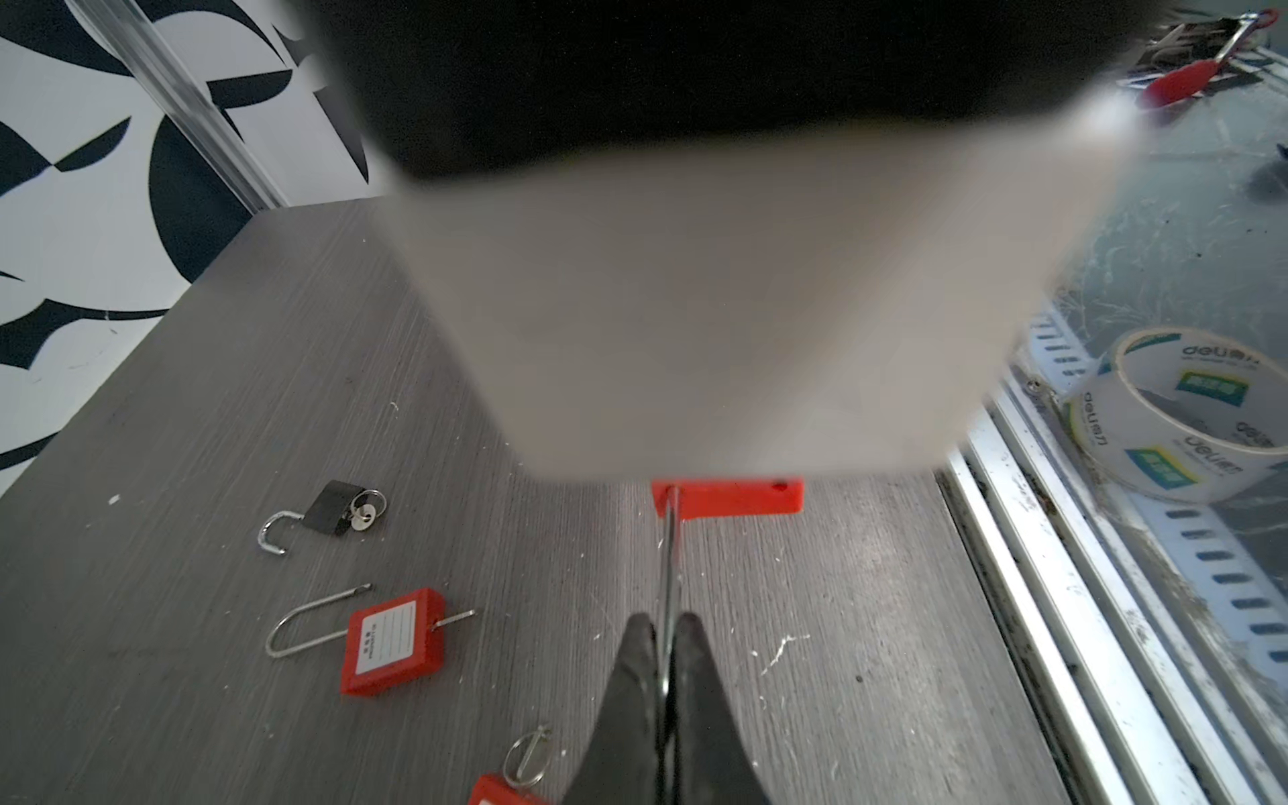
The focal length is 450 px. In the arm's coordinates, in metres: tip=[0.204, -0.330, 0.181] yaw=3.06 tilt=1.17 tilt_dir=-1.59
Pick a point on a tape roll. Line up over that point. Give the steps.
Tape roll: pixel (1178, 431)
Spot straight below the gripper: (706, 727)
Offset right in the image ~ 0.256 m
Offset up in the image ~ 0.108 m
Image right, in the arm's axes = (cos(yaw), sin(yaw)) = (cos(3.06), sin(3.06)) = (-0.997, 0.082)
Image up, in the arm's axes = (-sin(yaw), cos(yaw)) = (-0.082, -0.997)
Move = offset right * image right + offset up * image up = 0.256 * (-0.997, 0.082) + 0.108 * (-0.082, -0.997) = (-0.264, -0.087) m
Target = tip + move = (0.204, -0.330) + (-0.264, -0.087) = (-0.060, -0.417) m
Distance to move = sqrt((-0.264)**2 + (-0.087)**2) = 0.278 m
Already lined up (within 0.02 m)? 0.278 >= 0.02, so no
